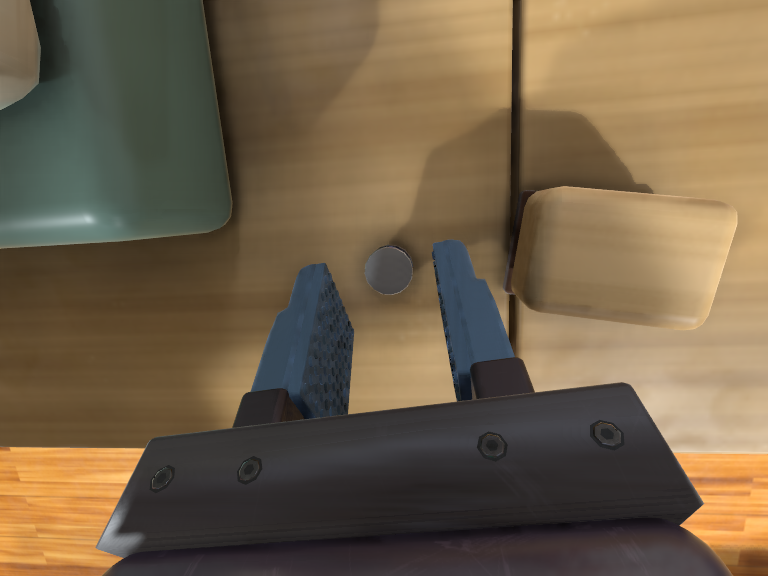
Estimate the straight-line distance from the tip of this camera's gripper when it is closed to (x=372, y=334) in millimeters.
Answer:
44

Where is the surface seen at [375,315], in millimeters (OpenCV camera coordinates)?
(-4, 13, 168)

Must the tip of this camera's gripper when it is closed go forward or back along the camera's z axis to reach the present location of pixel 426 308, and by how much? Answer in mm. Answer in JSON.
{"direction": "forward", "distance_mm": 33}

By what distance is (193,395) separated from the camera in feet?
0.613

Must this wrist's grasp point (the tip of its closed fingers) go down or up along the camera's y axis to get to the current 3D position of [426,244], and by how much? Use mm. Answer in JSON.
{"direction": "up", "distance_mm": 21}

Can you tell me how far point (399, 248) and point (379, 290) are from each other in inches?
0.86

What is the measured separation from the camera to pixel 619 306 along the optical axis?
4.56 inches

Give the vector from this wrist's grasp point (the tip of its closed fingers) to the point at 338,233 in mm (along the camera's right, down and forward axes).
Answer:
(-23, -27, 30)

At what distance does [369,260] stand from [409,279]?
19mm

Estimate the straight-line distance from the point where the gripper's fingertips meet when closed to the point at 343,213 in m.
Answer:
0.049

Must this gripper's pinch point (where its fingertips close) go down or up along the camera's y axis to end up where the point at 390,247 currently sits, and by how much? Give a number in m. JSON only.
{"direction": "up", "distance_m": 0.019}

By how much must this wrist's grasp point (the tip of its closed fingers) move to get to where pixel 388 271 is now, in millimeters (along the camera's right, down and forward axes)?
(0, -9, 19)

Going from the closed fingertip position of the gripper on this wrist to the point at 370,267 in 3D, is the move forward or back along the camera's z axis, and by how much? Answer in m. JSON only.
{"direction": "forward", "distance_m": 0.019}

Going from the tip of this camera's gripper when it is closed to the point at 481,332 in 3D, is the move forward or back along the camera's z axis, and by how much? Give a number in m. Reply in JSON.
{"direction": "back", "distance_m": 0.048}

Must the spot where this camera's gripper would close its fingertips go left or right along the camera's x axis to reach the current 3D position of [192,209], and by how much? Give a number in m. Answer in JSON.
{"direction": "left", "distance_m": 0.071}

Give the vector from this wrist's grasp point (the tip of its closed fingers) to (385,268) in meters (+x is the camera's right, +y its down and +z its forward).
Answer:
(-0.001, -0.010, 0.019)

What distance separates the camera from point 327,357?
105mm

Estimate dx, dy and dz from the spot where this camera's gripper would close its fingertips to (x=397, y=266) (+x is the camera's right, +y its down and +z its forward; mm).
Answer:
(4, -11, 18)

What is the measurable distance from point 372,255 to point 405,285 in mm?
19

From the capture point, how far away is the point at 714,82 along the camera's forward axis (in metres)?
0.135
